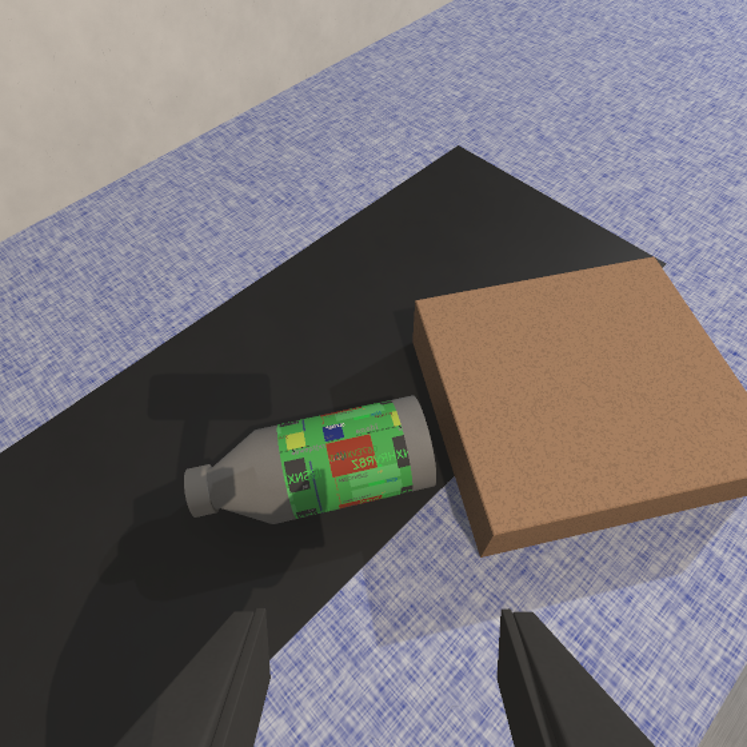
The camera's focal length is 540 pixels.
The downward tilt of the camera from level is 58 deg.
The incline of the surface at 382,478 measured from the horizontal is 58 deg.
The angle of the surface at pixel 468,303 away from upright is 90 deg.
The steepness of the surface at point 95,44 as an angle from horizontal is 90 deg.
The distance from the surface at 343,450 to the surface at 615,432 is 163 mm.
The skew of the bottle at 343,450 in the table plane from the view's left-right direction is 13 deg.
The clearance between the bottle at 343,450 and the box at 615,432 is 19 mm.
